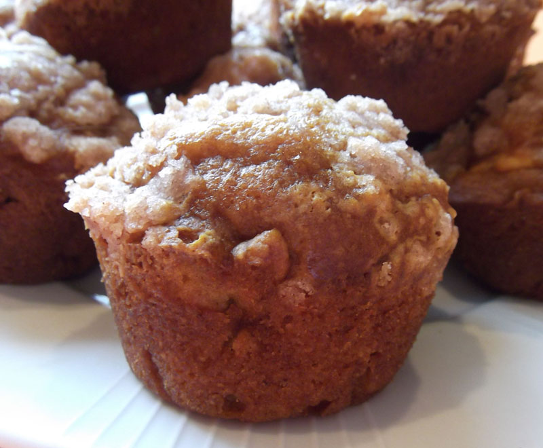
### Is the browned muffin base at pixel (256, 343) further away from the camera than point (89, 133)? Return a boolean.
false

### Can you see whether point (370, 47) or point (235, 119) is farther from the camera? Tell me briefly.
Probably point (370, 47).

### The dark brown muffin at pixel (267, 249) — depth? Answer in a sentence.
The dark brown muffin at pixel (267, 249) sits about 5.8 inches away.

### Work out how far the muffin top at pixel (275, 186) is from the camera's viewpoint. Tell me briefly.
About 6.0 inches.

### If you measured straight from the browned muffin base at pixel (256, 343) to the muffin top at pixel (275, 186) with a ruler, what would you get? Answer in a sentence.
My estimate is 1.2 inches.

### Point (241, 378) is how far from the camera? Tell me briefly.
About 6.3 inches from the camera.

